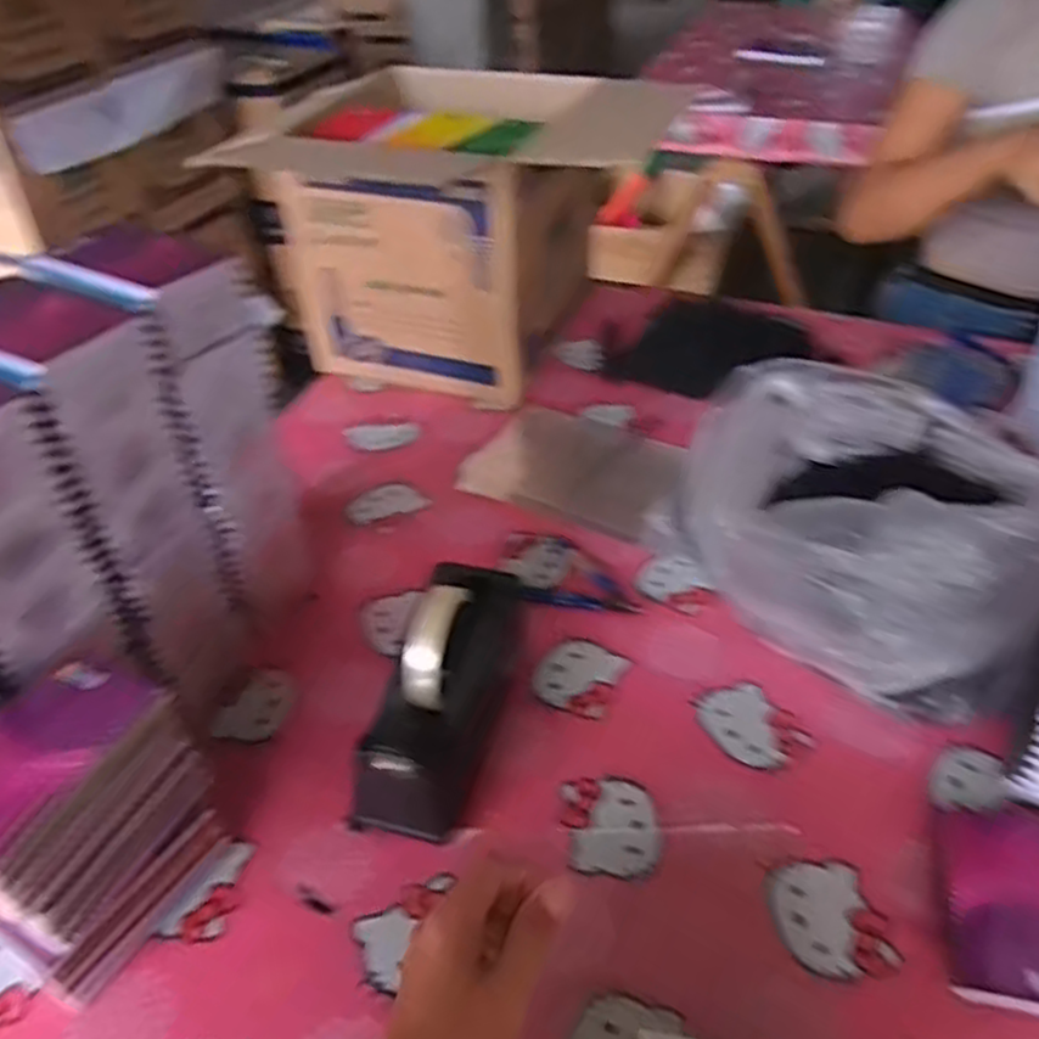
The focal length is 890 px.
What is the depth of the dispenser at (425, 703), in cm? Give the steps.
Opposite edges: (487, 568), (392, 832)
True span ≈ 21.8 cm
Span in the image = √((487 - 392)² + (832 - 568)²) = 281 px
Depth = focal length × true span / span in the image = 890 × 21.8 / 281 = 69.0 cm
